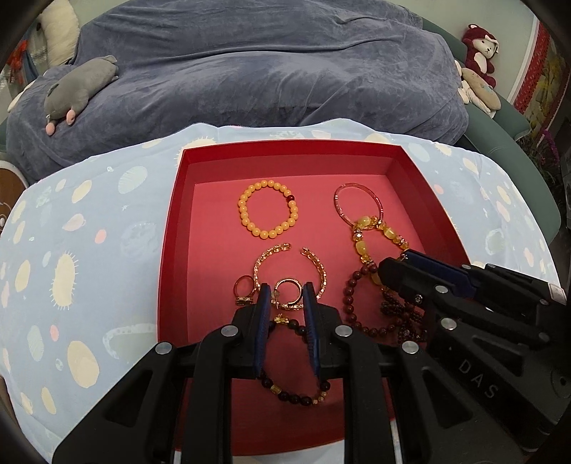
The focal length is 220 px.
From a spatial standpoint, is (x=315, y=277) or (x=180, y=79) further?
(x=180, y=79)

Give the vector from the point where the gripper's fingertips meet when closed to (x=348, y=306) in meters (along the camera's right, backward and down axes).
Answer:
(0.050, -0.032, 0.024)

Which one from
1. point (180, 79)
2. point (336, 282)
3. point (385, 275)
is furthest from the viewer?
point (180, 79)

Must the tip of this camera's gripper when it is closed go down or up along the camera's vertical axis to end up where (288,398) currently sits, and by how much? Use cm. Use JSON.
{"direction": "down", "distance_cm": 8.1}

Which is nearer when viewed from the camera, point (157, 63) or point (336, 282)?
point (336, 282)

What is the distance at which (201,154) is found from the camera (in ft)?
0.63

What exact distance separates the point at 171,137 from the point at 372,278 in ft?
1.05

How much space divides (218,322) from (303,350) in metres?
0.07

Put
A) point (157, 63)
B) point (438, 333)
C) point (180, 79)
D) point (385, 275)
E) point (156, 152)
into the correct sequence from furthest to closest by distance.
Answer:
point (157, 63), point (180, 79), point (156, 152), point (385, 275), point (438, 333)

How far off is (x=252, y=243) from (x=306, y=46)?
1028 mm

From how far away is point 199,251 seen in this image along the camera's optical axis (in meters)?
0.18

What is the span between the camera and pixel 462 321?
0.06 m

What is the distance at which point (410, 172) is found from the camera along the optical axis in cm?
21.0

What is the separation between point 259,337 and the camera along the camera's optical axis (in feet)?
0.25

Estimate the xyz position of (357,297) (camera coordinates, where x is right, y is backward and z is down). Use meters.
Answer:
(0.060, -0.171, 0.055)

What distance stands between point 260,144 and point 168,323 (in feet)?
0.56

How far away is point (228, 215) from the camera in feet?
0.67

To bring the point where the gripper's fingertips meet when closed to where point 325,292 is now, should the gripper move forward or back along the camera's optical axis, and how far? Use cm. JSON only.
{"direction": "forward", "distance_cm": 4.2}

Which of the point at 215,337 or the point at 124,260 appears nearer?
the point at 215,337

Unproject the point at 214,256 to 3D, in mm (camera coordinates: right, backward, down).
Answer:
(-61, -180, 21)

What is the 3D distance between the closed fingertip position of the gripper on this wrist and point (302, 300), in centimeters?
4.3

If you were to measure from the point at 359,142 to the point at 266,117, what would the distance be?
52.9cm

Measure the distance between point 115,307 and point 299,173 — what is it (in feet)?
0.76

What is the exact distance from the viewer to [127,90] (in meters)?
0.51

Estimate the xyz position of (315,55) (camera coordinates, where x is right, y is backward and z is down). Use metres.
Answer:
(0.134, -0.748, -0.798)

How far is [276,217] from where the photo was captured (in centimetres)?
20.7

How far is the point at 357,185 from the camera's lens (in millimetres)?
238
